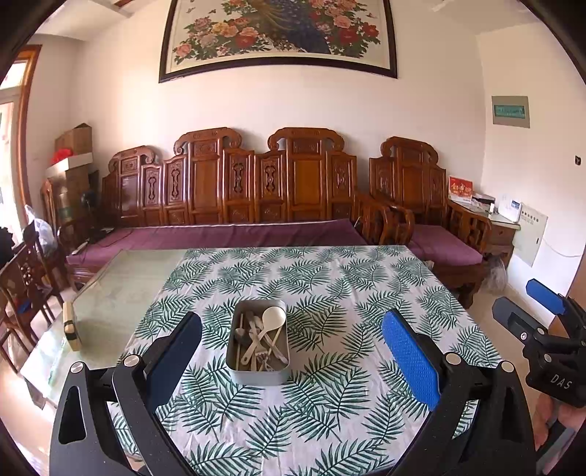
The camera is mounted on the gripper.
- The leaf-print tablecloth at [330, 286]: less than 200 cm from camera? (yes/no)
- Yes
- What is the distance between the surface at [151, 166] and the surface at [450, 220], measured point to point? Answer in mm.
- 2363 mm
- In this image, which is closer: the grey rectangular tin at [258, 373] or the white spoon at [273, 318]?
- The grey rectangular tin
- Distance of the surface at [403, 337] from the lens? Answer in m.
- 0.090 m
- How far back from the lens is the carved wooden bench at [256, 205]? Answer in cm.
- 149.6 cm
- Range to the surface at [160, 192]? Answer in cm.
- 145.2 cm
